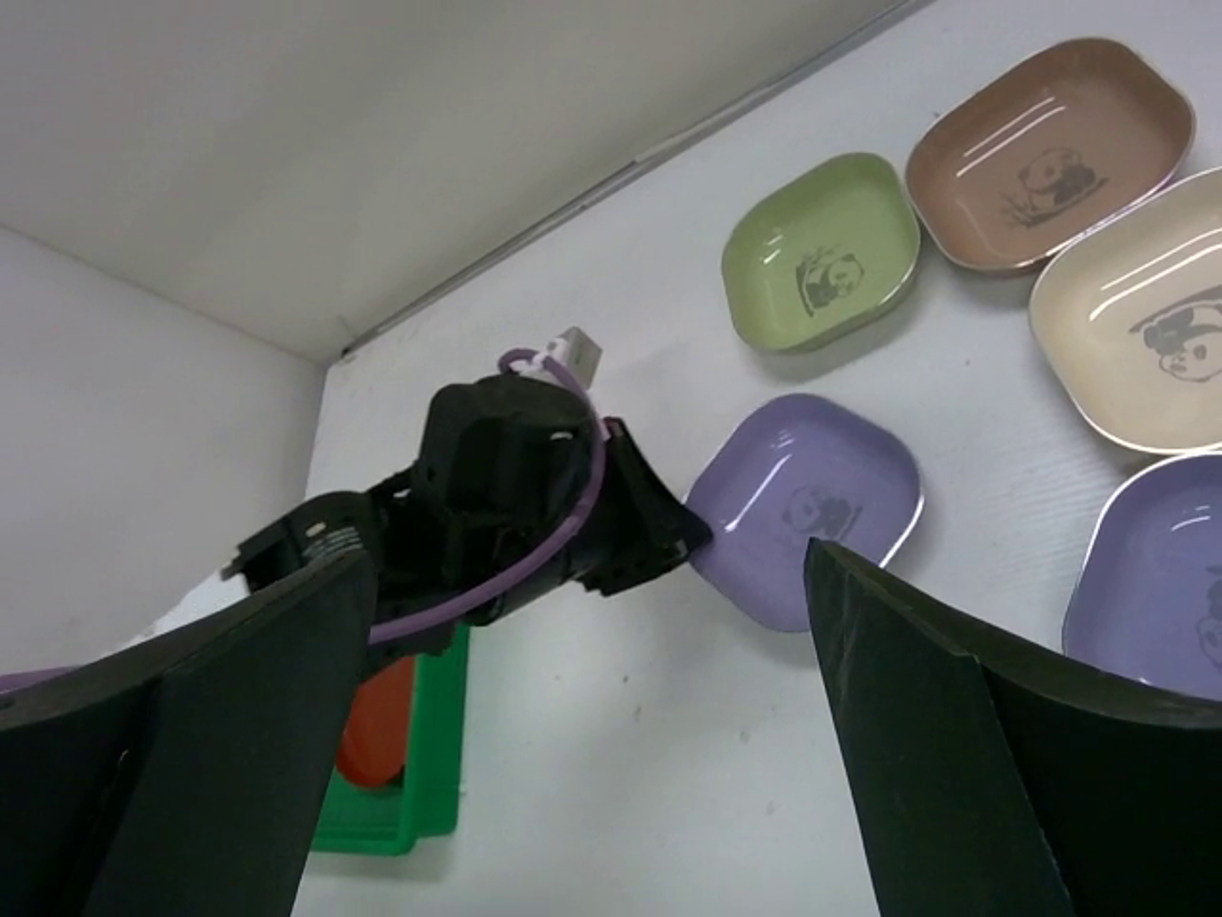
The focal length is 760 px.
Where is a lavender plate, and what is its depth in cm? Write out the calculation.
Position in the image: (804, 472)
Opposite edges: (729, 600), (868, 423)
Apparent span = √((868 - 729)² + (600 - 423)²) = 225 px
True span ≈ 14.7 cm
Depth = focal length × true span / apparent span = 760 × 14.7 / 225 = 49.7 cm
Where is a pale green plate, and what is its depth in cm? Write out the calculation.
Position in the image: (821, 258)
Opposite edges: (728, 301), (909, 210)
Apparent span = √((909 - 728)² + (301 - 210)²) = 203 px
True span ≈ 14.2 cm
Depth = focal length × true span / apparent span = 760 × 14.2 / 203 = 53.2 cm
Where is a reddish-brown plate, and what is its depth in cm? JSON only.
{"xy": [1072, 138], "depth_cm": 47.4}
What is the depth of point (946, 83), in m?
0.558
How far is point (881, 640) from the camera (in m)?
0.107
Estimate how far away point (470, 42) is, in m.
0.670
